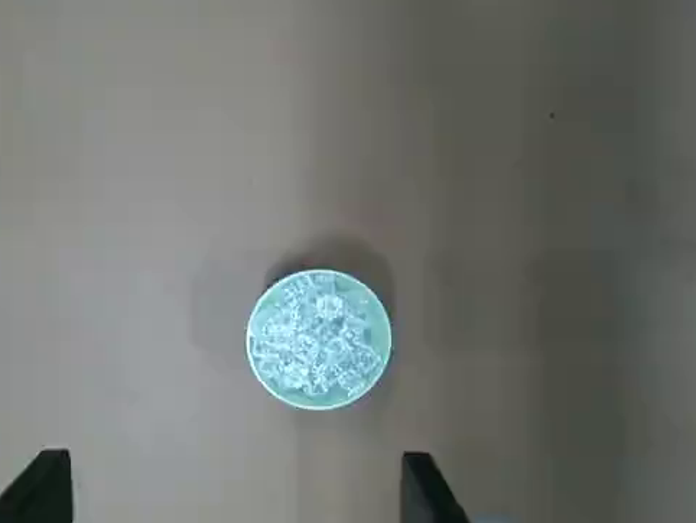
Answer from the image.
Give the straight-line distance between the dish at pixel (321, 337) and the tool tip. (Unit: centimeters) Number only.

38.2

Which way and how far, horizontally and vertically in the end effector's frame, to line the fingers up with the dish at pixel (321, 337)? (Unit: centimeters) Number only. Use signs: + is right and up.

[5.1, -5.2]

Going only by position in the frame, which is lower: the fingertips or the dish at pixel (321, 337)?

the fingertips

